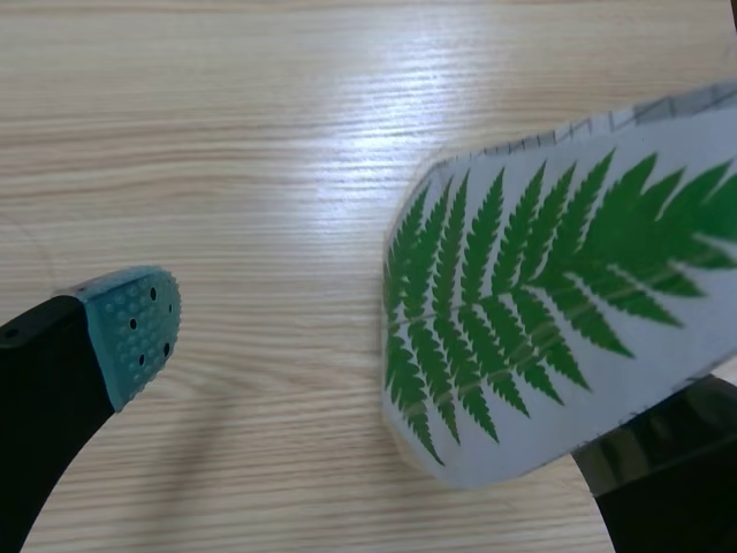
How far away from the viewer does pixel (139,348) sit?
About 11 centimetres
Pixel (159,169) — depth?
About 20 centimetres
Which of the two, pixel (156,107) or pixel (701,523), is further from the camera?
Pixel (156,107)
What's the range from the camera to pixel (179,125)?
About 20 centimetres
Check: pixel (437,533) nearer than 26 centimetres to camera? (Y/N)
Y
